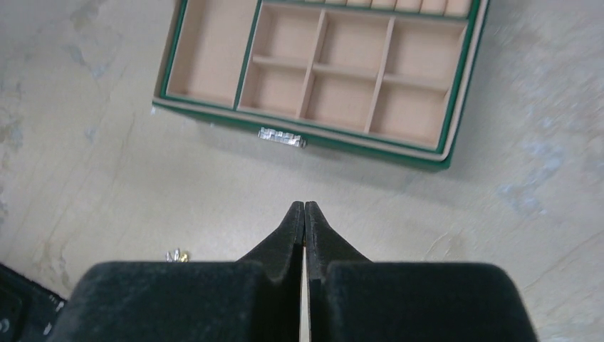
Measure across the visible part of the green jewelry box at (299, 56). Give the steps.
Physical size ≈ 22.3 cm
Endpoints: (169, 34), (468, 85)
Size in pixels = √((468 - 169)² + (85 - 34)²) = 303 px
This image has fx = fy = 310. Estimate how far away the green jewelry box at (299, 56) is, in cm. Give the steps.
Distance = focal length × physical size / size in pixels = 310 × 22.3 / 303 = 22.8 cm
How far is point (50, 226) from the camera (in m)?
0.343
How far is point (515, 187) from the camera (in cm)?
23.4
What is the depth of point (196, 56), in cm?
25.6
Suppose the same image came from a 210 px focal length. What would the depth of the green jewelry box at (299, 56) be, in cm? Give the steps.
Distance = focal length × physical size / size in pixels = 210 × 22.3 / 303 = 15.5 cm
